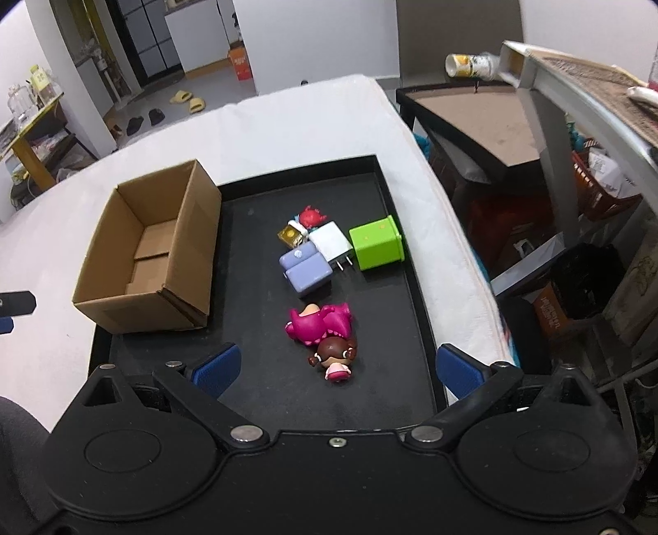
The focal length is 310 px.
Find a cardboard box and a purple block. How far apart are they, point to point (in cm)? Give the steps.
Cardboard box: pixel (147, 268), depth ≈ 36.0 cm
Purple block: pixel (313, 272), depth ≈ 29.6 cm
Offset across the image ≈ 23.6 cm
Depth offset = 36.0 - 29.6 = 6.4 cm
Total distance = √(offset across the image² + depth offset²) = √(23.6² + 6.4²) = 24.5 cm
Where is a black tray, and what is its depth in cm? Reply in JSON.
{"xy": [391, 389], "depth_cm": 26.3}
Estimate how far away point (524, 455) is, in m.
0.043
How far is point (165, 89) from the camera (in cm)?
198.1
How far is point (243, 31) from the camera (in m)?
1.058
